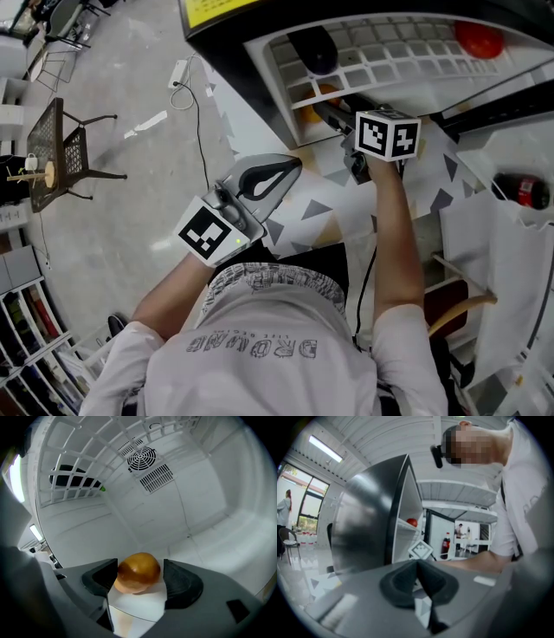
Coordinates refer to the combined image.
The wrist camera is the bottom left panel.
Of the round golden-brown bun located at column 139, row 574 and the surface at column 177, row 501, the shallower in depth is the round golden-brown bun located at column 139, row 574.
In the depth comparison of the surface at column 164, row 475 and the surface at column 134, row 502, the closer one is the surface at column 164, row 475.
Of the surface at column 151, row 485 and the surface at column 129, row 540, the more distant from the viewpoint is the surface at column 129, row 540.
